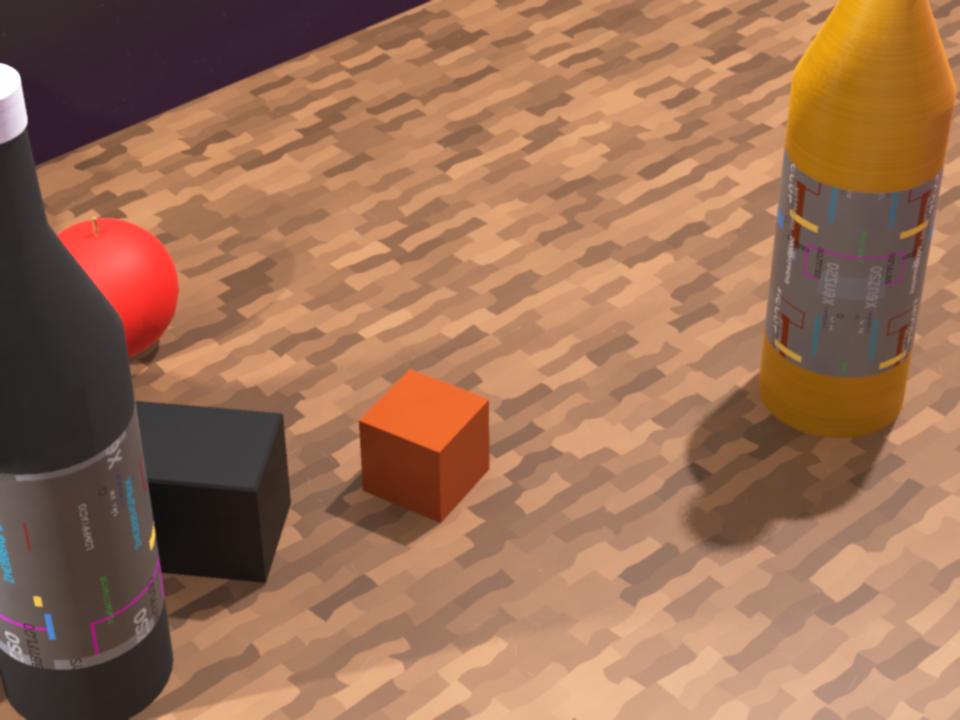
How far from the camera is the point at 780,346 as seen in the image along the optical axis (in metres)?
0.97

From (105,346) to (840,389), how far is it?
0.40m

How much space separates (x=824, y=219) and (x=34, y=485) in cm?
39.1

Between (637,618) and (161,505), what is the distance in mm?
225

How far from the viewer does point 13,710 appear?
0.85m

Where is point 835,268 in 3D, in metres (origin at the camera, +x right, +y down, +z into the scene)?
(0.171, -0.044, 0.924)

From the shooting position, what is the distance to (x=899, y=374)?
97.6cm

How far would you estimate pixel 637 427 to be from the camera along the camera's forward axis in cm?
99.4

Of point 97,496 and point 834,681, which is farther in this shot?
point 834,681

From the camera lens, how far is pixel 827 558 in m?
0.92

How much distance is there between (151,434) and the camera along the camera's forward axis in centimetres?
89.9

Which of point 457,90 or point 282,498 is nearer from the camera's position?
point 282,498

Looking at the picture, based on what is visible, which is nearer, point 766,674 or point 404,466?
point 766,674

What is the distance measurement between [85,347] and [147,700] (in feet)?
0.64

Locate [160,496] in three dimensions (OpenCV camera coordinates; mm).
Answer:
(-146, 62, 879)

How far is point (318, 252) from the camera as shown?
1.12m

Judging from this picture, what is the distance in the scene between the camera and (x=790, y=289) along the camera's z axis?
37.37 inches

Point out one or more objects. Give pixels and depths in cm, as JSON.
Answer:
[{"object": "cube", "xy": [424, 445], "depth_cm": 91.4}]
